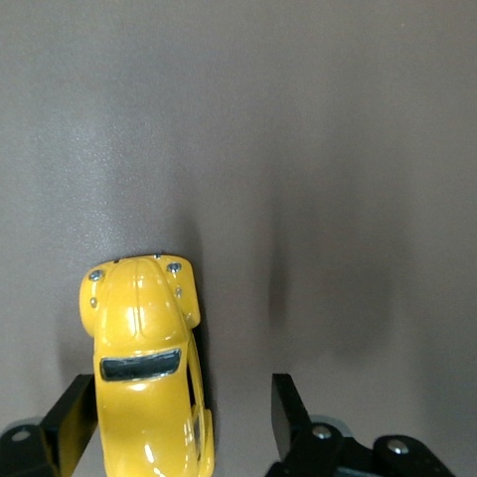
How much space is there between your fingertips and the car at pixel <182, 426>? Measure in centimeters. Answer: around 2.5 centimeters
